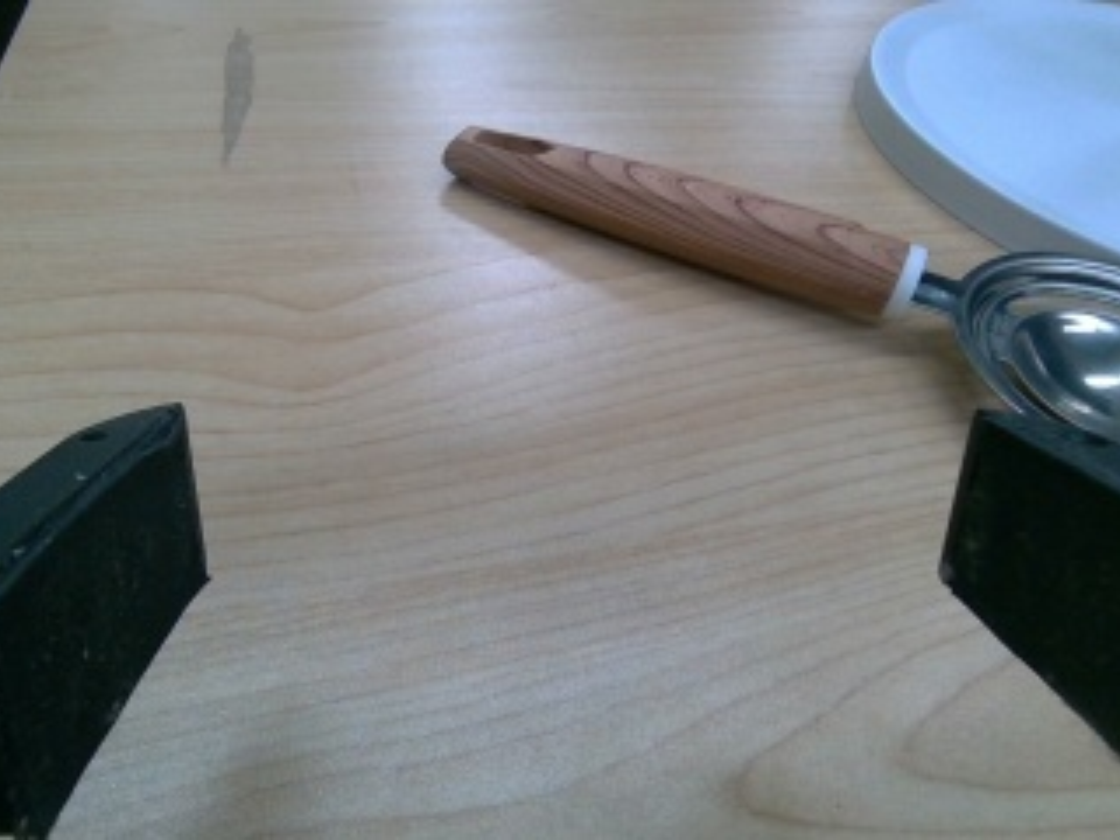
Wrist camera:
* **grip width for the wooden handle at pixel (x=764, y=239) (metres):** 0.02
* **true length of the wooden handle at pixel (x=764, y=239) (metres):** 0.12
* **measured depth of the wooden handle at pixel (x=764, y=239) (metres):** 0.18
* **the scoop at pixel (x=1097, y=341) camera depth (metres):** 0.17
